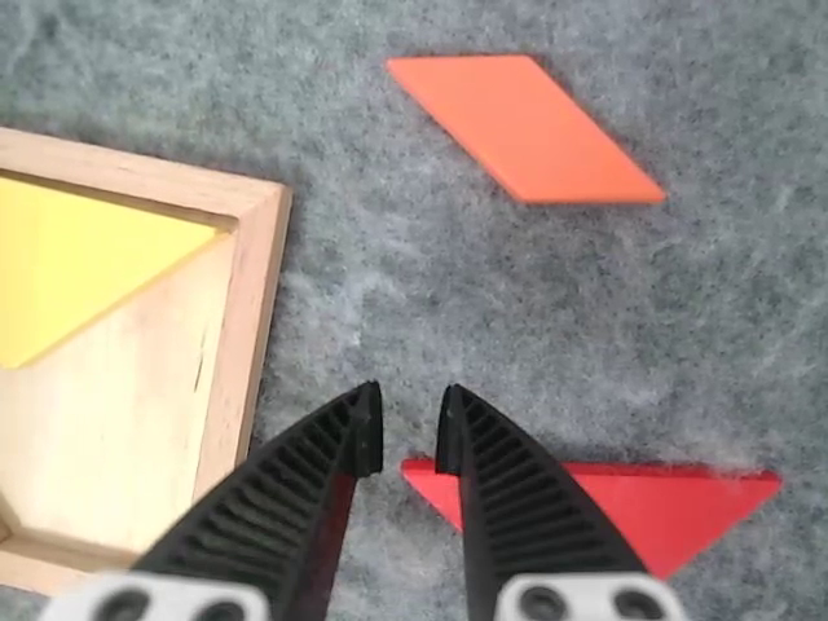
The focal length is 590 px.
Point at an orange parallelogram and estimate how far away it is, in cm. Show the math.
Pixel: (524, 123)
Edge pixels: (485, 170), (564, 91)
Span in pixels = sqrt((564 - 485)^2 + (170 - 91)^2) = 112 px
Actual span: about 2.6 cm
Distance = focal length * actual span / span in pixels = 590 * 2.6 / 112 = 13.7 cm
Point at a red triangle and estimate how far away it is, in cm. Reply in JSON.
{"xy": [647, 506], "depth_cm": 14.9}
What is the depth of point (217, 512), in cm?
8.6
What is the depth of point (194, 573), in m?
0.076
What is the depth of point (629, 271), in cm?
15.1
